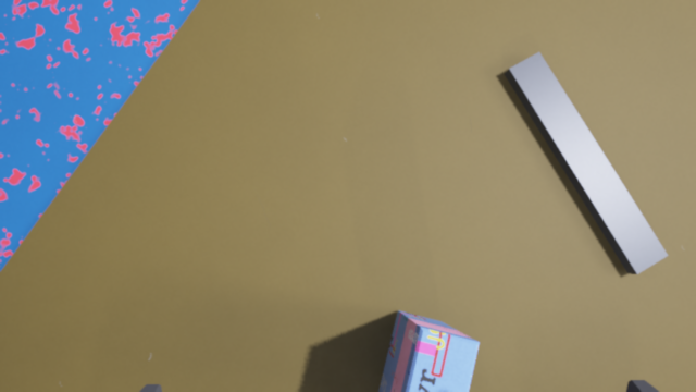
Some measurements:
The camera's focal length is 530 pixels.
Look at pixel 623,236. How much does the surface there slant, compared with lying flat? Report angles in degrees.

Approximately 0°

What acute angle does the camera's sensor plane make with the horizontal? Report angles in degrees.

Approximately 7°

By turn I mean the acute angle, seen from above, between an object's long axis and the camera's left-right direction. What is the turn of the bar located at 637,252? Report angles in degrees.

Approximately 60°

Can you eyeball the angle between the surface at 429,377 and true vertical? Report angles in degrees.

Approximately 90°

